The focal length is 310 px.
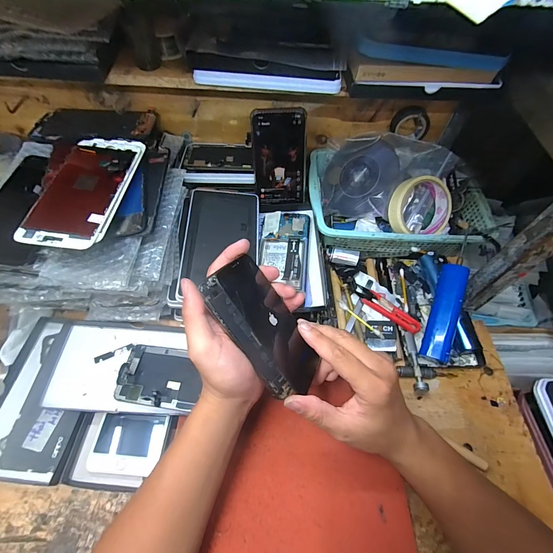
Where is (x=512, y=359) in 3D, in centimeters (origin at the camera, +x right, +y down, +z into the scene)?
(40.2, 14.2, 52.6)

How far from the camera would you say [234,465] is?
0.339 meters

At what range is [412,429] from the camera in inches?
11.66

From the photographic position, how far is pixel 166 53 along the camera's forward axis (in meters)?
0.400

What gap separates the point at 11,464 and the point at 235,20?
55.6 centimetres

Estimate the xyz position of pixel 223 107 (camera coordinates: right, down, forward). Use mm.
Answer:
(-91, -289, 528)

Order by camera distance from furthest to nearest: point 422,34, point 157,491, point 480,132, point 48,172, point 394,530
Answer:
point 480,132 > point 422,34 > point 48,172 > point 394,530 > point 157,491

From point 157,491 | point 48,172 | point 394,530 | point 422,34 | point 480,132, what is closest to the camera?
point 157,491

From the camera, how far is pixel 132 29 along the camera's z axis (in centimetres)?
36.3

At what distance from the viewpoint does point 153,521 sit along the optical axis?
0.824 feet

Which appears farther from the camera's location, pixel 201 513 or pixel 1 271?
pixel 1 271

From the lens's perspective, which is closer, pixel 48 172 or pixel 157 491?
pixel 157 491

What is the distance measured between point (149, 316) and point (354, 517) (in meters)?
0.325

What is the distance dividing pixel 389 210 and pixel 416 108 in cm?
16.9

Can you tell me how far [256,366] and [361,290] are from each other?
0.221m

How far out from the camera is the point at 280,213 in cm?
47.2

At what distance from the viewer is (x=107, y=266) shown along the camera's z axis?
0.313 m

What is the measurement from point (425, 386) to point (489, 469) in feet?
0.361

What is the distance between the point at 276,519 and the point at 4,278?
377 mm

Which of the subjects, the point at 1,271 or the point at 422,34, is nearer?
the point at 1,271

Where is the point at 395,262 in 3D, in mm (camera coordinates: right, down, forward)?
(190, -22, 491)

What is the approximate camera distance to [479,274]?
42.0 centimetres

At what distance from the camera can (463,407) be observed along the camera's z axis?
387mm
